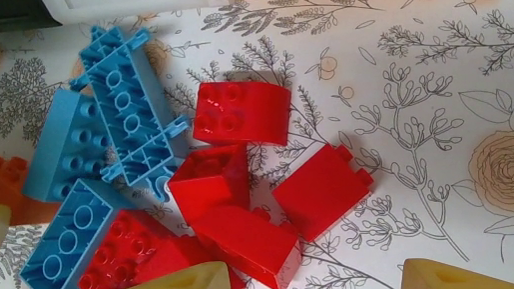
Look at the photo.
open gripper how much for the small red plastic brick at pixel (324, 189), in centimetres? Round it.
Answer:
Approximately 4 cm
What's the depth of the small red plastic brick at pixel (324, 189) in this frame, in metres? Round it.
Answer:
Approximately 0.19 m
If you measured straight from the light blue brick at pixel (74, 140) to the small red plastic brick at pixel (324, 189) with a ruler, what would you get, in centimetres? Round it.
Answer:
Approximately 15 cm
